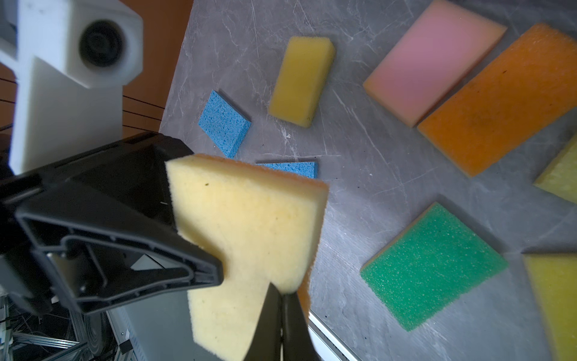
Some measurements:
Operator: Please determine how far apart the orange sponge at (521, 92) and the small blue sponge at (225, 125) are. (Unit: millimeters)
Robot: 381 mm
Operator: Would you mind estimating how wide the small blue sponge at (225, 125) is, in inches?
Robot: 3.0 in
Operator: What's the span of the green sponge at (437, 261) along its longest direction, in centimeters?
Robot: 11.2 cm
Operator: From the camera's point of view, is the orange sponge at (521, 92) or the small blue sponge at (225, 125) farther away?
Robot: the small blue sponge
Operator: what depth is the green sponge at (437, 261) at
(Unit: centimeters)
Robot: 20.4 cm
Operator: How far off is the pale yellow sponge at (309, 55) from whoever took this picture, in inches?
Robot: 11.1 in
